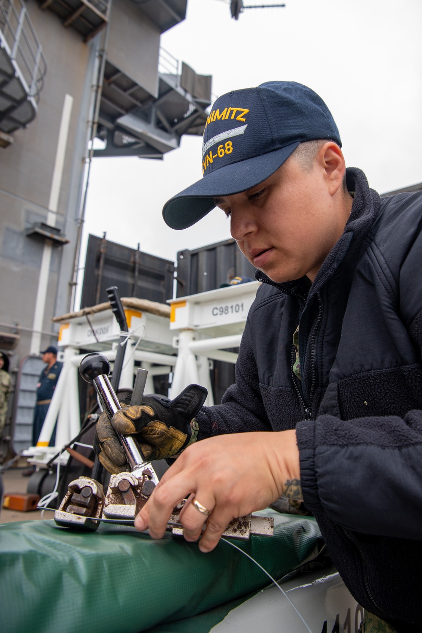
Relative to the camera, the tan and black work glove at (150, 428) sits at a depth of 72.4 centimetres.
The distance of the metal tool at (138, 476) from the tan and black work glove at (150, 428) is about 10.5 centimetres.
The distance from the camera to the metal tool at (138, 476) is 62.6 centimetres.
